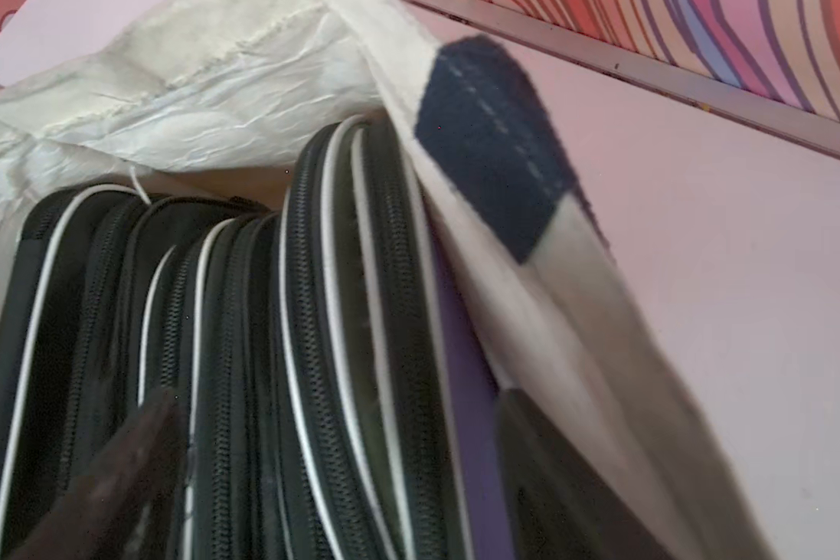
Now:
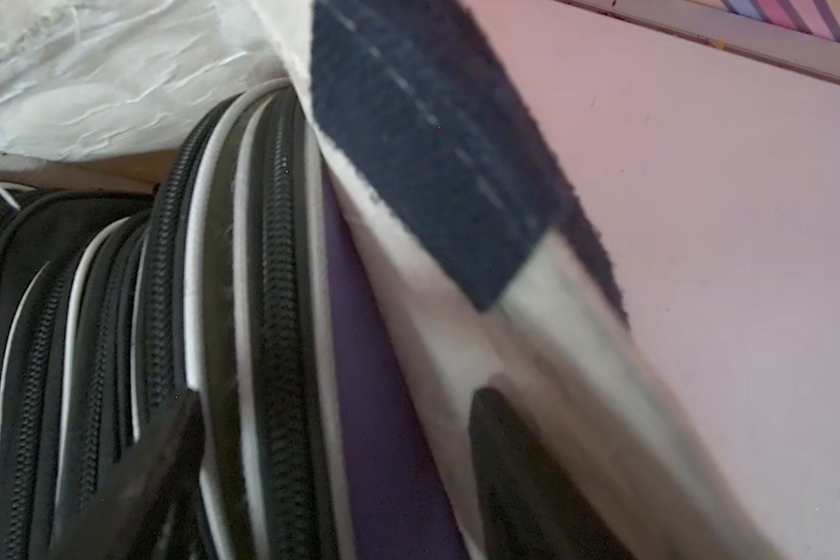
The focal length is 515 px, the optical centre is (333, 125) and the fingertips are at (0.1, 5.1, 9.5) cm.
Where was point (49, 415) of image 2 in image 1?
[185, 364]
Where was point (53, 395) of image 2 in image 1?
[187, 349]
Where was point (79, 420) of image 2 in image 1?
[211, 368]
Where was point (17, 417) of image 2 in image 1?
[158, 366]
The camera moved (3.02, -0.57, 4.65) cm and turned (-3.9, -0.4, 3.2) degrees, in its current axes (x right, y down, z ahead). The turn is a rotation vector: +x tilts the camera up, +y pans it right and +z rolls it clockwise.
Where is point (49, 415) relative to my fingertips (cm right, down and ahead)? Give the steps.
Same point in image 1: (185, 364)
Lens distortion: small
Without the rotation = (185, 364) rotated by (3.9, 0.4, -3.2) degrees = (205, 330)
Shift in x = 205 − 49 = 156 px
Pixels from centre = 205 − 333 = -128 px
Depth = (focal length × move right − pixels from centre × move ahead) ÷ shift = (515 × 3.02 − (-128) × 4.65) ÷ 156 = (1555.3 − (-595.2)) ÷ 156 = 2150.5 ÷ 156 = 13.8 cm
Right of the camera ≈ -7.6 cm
Down from the camera ≈ 7.3 cm
Offset = (right, down, depth) − fingertips = (-7.6, 7.3, 13.8) − (0.1, 5.1, 9.5) = (-7.7, 2.2, 4.3) cm
Between the fingers? no
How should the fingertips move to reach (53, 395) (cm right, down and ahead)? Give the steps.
Same point in image 1: (187, 349)
Lens distortion: small
Without the rotation = (187, 349) rotated by (3.9, 0.4, -3.2) degrees = (206, 315)
Shift in x = 206 − 53 = 153 px
Pixels from centre = 206 − 333 = -127 px
Depth = (focal length × move right − pixels from centre × move ahead) ÷ shift = (515 × 3.02 − (-127) × 4.65) ÷ 153 = (1555.3 − (-590.55)) ÷ 153 = 2145.85 ÷ 153 = 14.0 cm
Right of the camera ≈ -7.6 cm
Down from the camera ≈ 6.9 cm
Offset = (right, down, depth) − fingertips = (-7.6, 6.9, 14.0) − (0.1, 5.1, 9.5) = (-7.7, 1.8, 4.5) cm
Between the fingers? no
